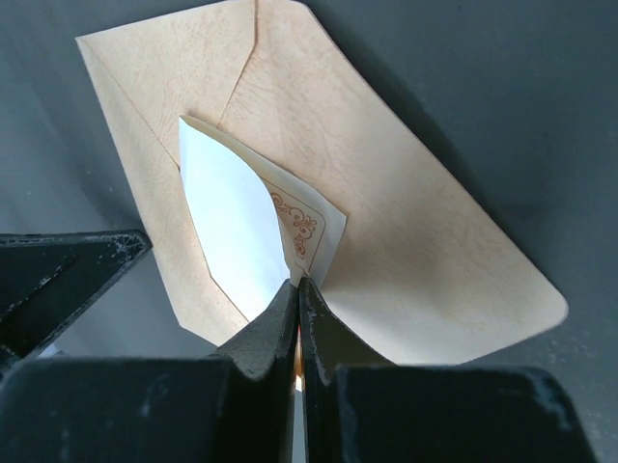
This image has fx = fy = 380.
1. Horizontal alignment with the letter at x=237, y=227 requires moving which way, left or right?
My answer: left.
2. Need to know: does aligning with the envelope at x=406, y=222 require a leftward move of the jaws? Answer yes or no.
No
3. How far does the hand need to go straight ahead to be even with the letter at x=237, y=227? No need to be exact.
Looks like 2 centimeters.
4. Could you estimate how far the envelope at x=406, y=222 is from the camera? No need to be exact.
11 centimeters from the camera.
